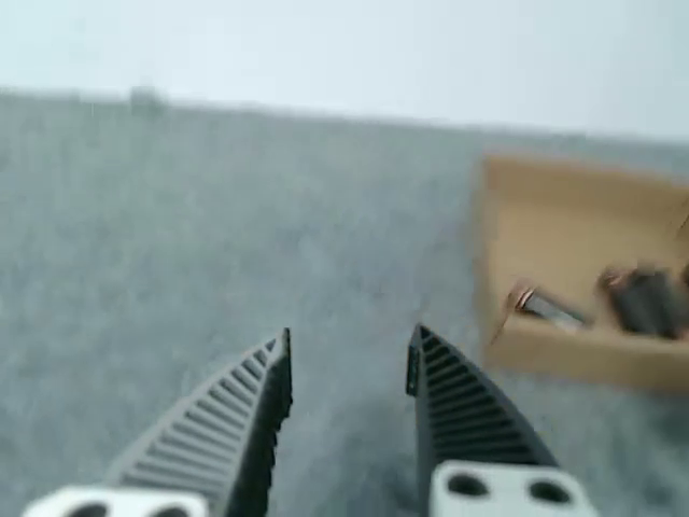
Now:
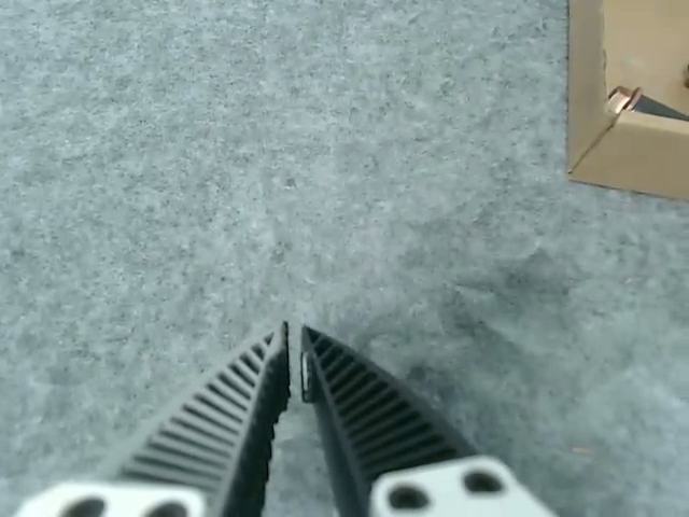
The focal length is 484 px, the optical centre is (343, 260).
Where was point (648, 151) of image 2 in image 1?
[533, 347]
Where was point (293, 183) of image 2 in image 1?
hidden
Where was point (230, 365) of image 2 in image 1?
on the gripper
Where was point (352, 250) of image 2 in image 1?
[303, 433]
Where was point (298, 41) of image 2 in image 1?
[262, 255]
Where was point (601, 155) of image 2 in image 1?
[499, 350]
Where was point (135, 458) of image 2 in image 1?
on the gripper
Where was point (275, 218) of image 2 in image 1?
hidden
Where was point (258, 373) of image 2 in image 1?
on the gripper
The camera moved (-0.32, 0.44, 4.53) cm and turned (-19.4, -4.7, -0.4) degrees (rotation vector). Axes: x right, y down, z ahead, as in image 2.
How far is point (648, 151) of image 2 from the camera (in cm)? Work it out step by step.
Match in image 1: (533, 347)
Lens distortion: small
Without the rotation = (533, 347) rotated by (19.4, 4.7, 0.4) degrees = (580, 183)
Disparity in x = 580 - 648 = -68 px
Pixels from centre = 580 - 343 = 237 px
Depth = (focal length * move right - pixels from centre * move ahead) / disparity = (484 * (-0.32) - 237 * 4.53) / (-68) = (-154.88 - 1073.61) / (-68) = -1228.49 / (-68) = 18.1 cm
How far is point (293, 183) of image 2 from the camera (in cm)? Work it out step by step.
Match in image 1: hidden, so can't triangulate
Depth: about 20.6 cm
